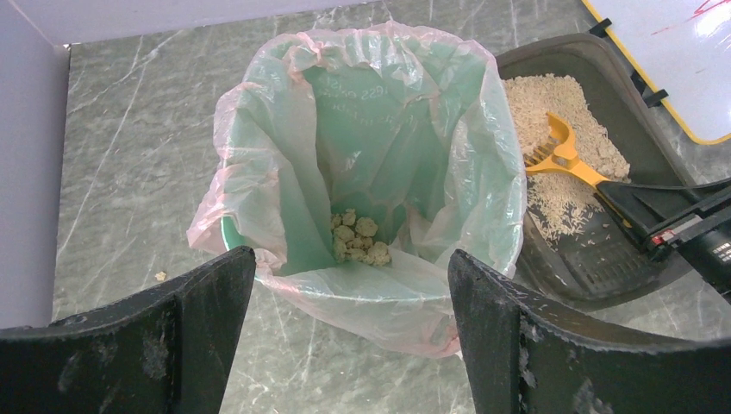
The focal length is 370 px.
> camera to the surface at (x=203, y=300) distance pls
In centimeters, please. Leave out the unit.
10.3
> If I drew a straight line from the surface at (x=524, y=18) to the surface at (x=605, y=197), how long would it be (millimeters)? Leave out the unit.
391
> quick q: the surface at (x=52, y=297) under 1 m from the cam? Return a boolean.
true
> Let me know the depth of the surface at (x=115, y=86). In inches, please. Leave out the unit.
23.2
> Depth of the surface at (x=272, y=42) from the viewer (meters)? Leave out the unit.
0.300
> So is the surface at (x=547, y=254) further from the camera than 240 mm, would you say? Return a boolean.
true
